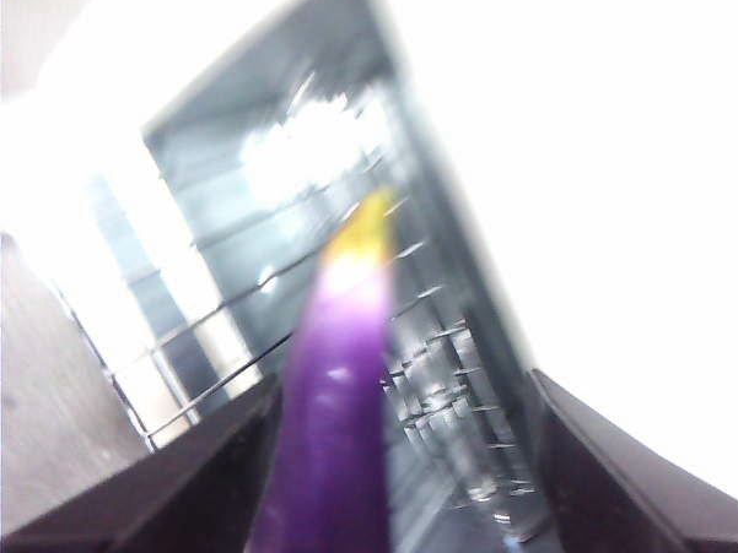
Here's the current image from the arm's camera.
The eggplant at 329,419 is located 6.3 centimetres from the end effector's fingertips.
